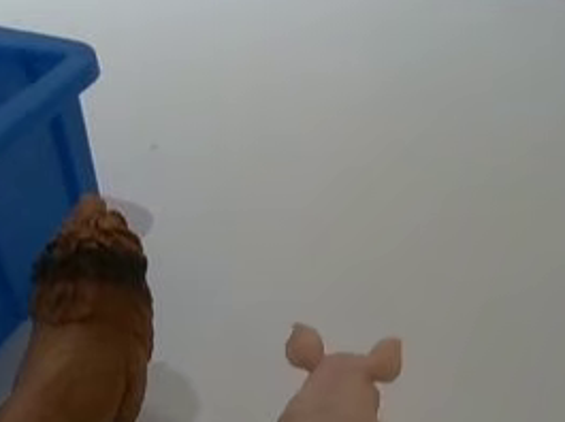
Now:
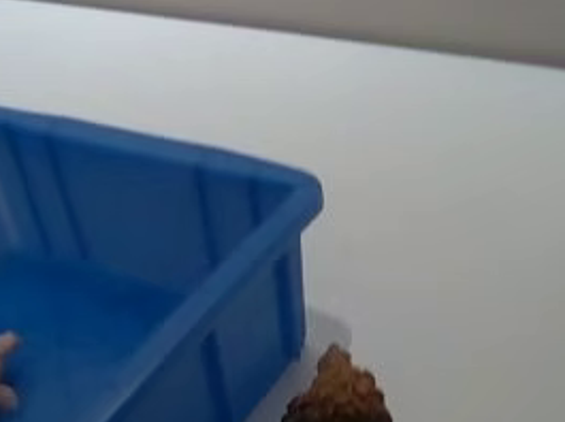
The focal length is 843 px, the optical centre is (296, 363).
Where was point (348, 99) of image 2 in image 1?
[167, 9]
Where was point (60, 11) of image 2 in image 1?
out of view
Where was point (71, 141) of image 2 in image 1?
out of view
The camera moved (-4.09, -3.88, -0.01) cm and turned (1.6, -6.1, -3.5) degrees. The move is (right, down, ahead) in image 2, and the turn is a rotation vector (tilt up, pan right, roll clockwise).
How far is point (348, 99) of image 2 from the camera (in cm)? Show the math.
Same point in image 1: (167, 9)
Lens distortion: small
Corrected for the turn = (167, 9) rotated by (-1.6, 6.1, 3.5) degrees = (279, 35)
Parallax in x = 279 - 348 = -69 px
Pixels from centre = 279 - 296 = -17 px
Depth = (focal length * move right - pixels from centre * move ahead) / parallax = (843 * (-4.09) - (-17) * (-0.01)) / (-69) = (-3447.87 - 0.17) / (-69) = -3448.04 / (-69) = 50.0 cm
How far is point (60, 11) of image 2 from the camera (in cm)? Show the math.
Same point in image 1: out of view, so can't triangulate
Estimated depth ~ 62.8 cm
